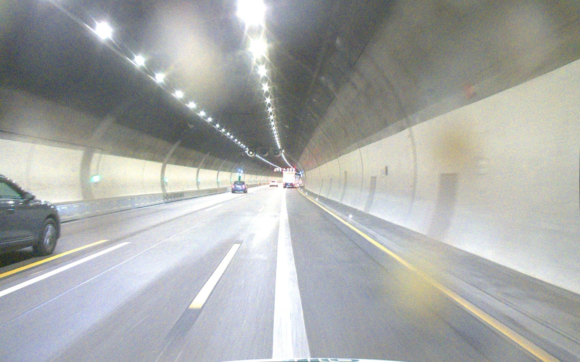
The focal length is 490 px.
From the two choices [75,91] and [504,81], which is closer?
[504,81]

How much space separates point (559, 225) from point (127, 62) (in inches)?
899

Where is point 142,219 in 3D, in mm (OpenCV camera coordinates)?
(-5730, 1480, 18322)

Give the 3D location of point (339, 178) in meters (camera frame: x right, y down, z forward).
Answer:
(3.27, 0.04, 35.99)

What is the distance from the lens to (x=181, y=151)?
5503 centimetres

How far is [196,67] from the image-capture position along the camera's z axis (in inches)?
1182

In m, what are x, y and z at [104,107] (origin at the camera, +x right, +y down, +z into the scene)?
(-11.37, -4.05, 29.24)

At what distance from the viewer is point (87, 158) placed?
31.2 meters

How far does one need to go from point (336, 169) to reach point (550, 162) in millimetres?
30202

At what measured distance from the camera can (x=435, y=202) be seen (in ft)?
42.6

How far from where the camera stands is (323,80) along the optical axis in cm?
2245

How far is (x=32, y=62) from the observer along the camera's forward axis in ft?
64.9

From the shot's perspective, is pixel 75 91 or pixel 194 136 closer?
pixel 75 91

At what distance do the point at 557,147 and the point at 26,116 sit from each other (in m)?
22.4

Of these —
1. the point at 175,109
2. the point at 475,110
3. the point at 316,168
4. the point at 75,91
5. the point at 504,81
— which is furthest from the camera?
the point at 316,168

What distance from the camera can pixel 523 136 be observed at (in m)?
8.40

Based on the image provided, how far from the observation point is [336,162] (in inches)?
1441

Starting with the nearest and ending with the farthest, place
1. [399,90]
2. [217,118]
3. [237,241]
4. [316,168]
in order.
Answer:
1. [237,241]
2. [399,90]
3. [217,118]
4. [316,168]

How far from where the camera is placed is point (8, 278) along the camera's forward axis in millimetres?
7363

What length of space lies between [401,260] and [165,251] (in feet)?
15.9

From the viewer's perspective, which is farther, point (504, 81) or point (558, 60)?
point (504, 81)

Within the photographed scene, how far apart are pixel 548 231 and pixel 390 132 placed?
10.6m

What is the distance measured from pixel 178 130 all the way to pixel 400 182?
33.8 m
